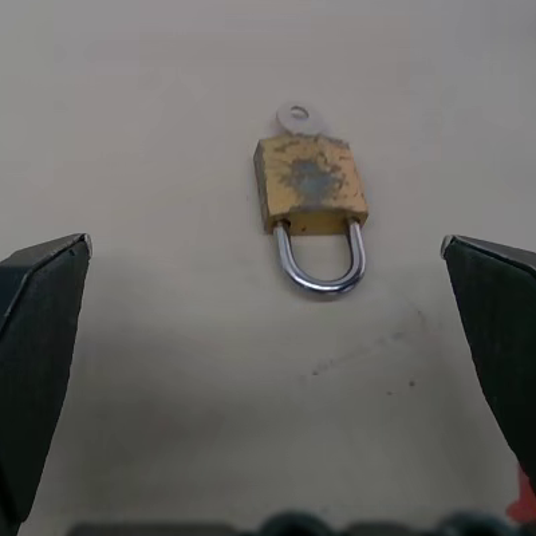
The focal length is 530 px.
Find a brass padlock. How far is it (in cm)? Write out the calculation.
Pixel: (310, 184)
Edges: (262, 214), (364, 198)
Size in the image = sqrt((364 - 262)**2 + (214 - 198)**2) = 103 px
Real size ~ 2.4 cm
Distance = focal length * real size / size in the image = 530 * 2.4 / 103 = 12.3 cm
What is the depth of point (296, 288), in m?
0.117
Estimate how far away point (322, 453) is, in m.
0.098
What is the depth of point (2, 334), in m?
0.065
